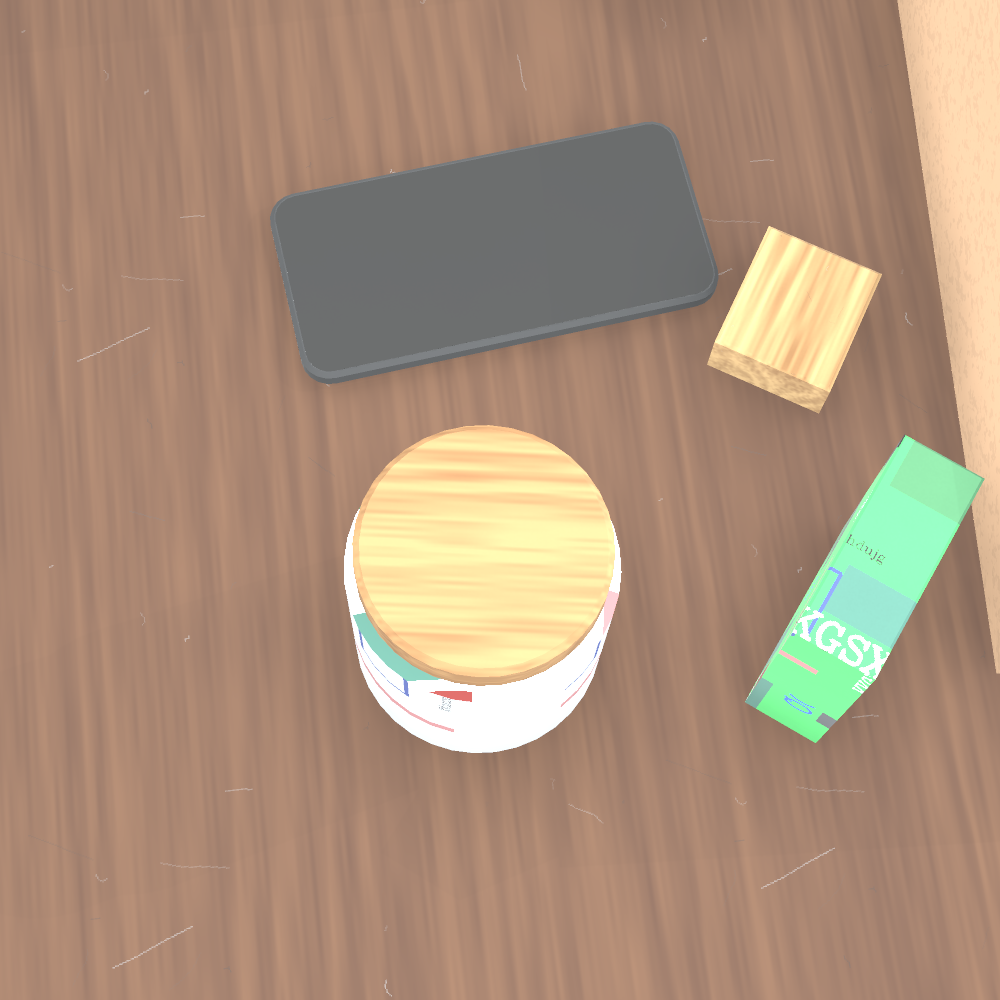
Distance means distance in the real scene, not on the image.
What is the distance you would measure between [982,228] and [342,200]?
220 mm

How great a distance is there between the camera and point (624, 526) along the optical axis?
649mm

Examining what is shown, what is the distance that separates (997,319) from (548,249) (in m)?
0.157

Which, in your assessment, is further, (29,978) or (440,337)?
(440,337)

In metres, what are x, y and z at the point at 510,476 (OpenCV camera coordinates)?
(0.003, -0.007, 0.546)

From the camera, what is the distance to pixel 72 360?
0.663m

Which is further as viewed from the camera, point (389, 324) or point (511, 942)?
point (389, 324)

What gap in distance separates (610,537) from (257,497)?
0.514 feet

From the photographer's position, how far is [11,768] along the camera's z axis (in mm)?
617

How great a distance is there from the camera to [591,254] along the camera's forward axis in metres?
0.672

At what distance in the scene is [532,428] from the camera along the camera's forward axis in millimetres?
659

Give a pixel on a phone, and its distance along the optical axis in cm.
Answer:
(491, 251), 67.1 cm

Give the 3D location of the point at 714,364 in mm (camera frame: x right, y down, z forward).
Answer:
(75, -47, 664)

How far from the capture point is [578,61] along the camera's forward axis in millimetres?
705

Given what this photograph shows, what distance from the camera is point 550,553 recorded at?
53.9cm

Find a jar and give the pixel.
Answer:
[481, 587]

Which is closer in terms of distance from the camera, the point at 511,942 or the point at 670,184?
the point at 511,942

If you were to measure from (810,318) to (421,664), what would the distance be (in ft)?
0.669

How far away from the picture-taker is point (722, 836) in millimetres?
616
